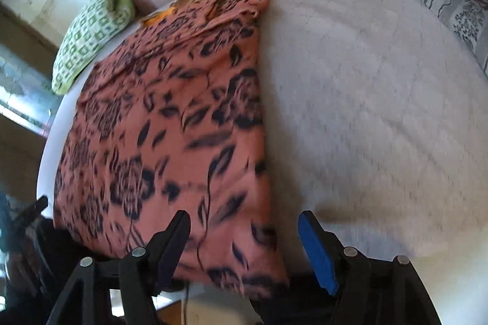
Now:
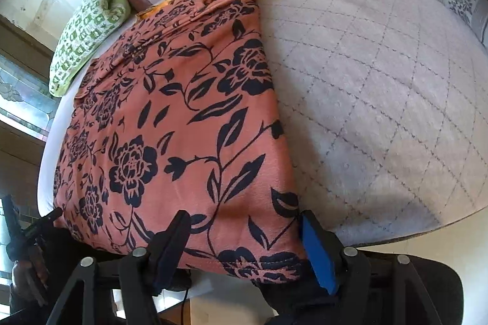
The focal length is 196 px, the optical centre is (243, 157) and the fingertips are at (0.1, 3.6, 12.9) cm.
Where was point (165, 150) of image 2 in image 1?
[162, 172]
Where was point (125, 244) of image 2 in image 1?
[123, 252]
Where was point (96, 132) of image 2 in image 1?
[97, 142]
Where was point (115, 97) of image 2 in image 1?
[116, 110]
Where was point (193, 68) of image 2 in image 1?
[191, 92]
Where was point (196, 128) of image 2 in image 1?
[190, 156]
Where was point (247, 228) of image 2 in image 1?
[231, 252]
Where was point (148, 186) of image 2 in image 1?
[146, 204]
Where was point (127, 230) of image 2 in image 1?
[126, 240]
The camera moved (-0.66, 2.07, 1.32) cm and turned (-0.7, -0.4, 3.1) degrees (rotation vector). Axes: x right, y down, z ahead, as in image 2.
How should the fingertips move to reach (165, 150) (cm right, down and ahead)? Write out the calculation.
Same point in image 1: (162, 172)
Lens distortion: too large to triangulate
Depth by eye ≈ 14.0 cm
Right of the camera ≈ -5.8 cm
Down from the camera ≈ -0.5 cm
Offset = (right, down, depth) - fingertips = (-5.8, -0.5, 14.0) - (0.1, 3.6, 12.9) = (-5.9, -4.1, 1.1) cm
Is that point where the fingertips would close? no
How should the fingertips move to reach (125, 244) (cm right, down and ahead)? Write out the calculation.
Same point in image 1: (123, 252)
Lens distortion: too large to triangulate
Depth by eye ≈ 14.9 cm
Right of the camera ≈ -11.3 cm
Down from the camera ≈ 8.3 cm
Offset = (right, down, depth) - fingertips = (-11.3, 8.3, 14.9) - (0.1, 3.6, 12.9) = (-11.4, 4.7, 2.0) cm
Is that point where the fingertips would close? no
